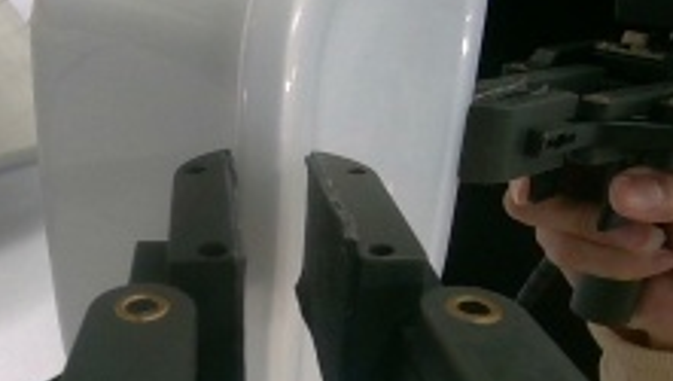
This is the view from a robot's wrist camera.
| depth reading for the spot at pixel (132, 205) | 5.8 inches |
| depth to the spot at pixel (641, 22) | 10.5 inches |
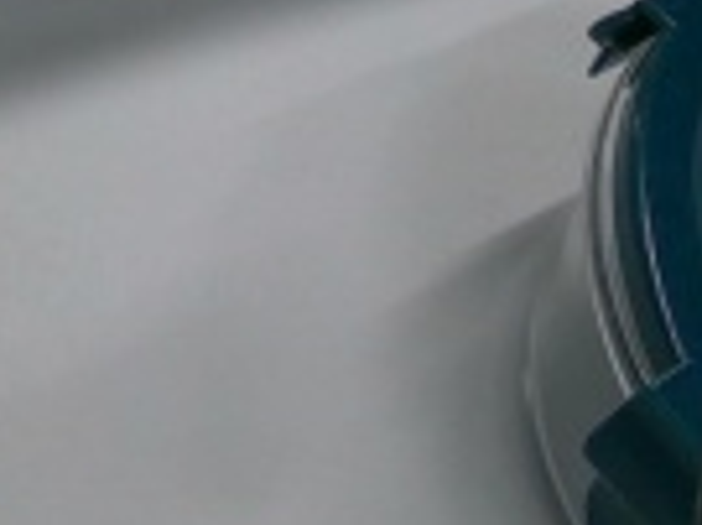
| depth reading for the spot at pixel (273, 148) | 9.7 inches |
| depth to the spot at pixel (475, 220) | 10.0 inches |
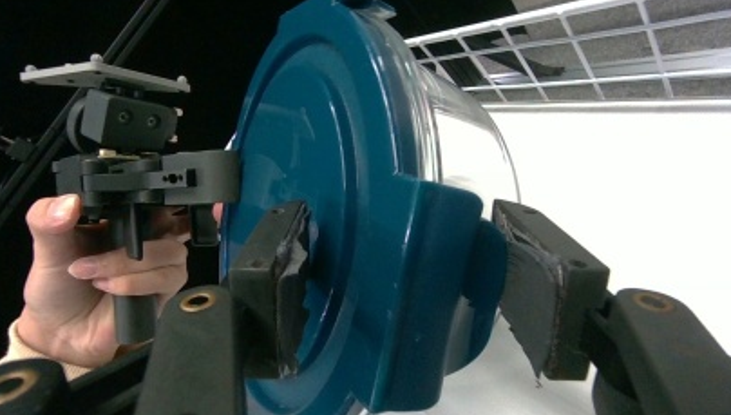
| depth reading for the spot at pixel (245, 183) | 7.4 inches |
| depth to the spot at pixel (208, 171) | 6.8 inches |
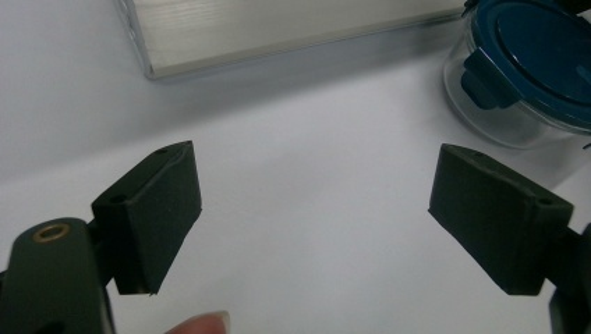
| depth reading for the spot at pixel (0, 173) | 7.0 inches |
| depth to the spot at pixel (325, 157) | 9.3 inches |
